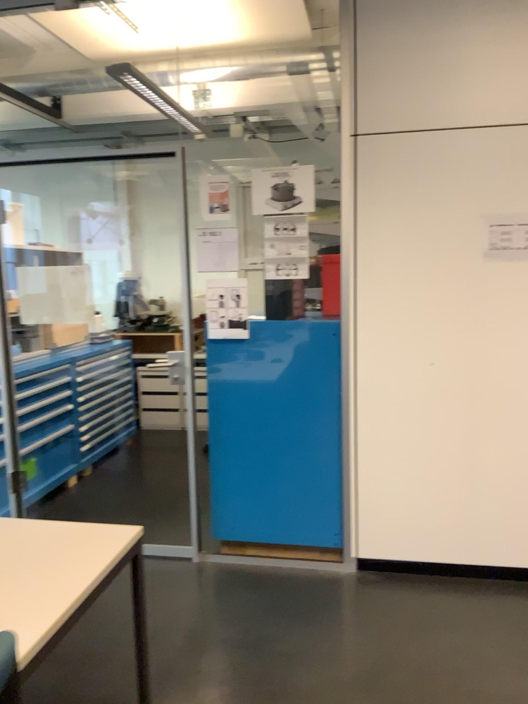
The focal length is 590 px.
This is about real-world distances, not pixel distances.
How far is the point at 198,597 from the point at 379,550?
0.92m

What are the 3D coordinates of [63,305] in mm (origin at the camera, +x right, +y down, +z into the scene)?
(-1058, -234, 3078)

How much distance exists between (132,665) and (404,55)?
2.76 metres

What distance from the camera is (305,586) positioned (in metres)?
2.79

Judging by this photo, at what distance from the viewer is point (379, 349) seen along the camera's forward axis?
279cm

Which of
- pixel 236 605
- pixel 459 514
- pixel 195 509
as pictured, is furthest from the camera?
pixel 195 509

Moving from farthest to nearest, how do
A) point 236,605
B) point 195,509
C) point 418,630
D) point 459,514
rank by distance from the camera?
1. point 195,509
2. point 459,514
3. point 236,605
4. point 418,630

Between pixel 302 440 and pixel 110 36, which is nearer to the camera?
pixel 302 440

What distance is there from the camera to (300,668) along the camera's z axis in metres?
2.20

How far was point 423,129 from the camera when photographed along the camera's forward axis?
8.57 feet

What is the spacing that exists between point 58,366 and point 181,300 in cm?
152

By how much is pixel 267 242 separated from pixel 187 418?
96 cm

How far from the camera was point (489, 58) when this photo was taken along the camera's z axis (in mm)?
2527

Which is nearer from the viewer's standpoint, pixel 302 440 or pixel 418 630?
pixel 418 630

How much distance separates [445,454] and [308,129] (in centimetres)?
196

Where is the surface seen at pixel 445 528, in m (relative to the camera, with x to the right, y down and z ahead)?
(0.87, 0.86, 2.84)

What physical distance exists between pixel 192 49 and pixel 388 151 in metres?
2.49

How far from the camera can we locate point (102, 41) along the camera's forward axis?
167 inches

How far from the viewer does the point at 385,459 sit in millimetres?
2848

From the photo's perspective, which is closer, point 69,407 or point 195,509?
point 195,509

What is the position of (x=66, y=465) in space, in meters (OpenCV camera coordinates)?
(-1.41, 0.82, 4.17)

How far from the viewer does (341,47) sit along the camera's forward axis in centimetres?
263

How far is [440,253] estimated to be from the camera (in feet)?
8.77
